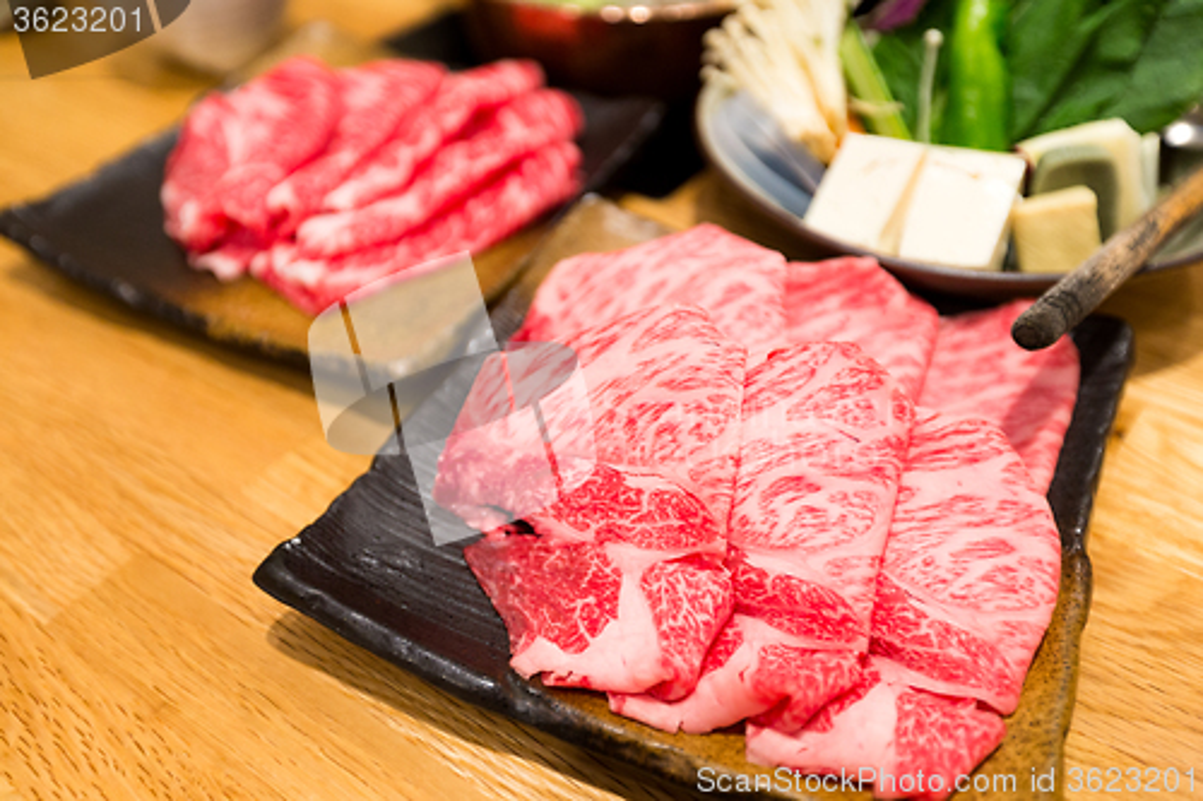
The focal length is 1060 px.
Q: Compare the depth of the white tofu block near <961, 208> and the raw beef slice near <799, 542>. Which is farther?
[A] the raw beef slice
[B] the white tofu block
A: [B]
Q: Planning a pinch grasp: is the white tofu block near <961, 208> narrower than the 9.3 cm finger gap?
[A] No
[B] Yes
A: [B]
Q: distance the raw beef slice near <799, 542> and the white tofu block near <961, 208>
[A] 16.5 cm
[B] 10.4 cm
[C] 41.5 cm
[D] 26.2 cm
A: [A]
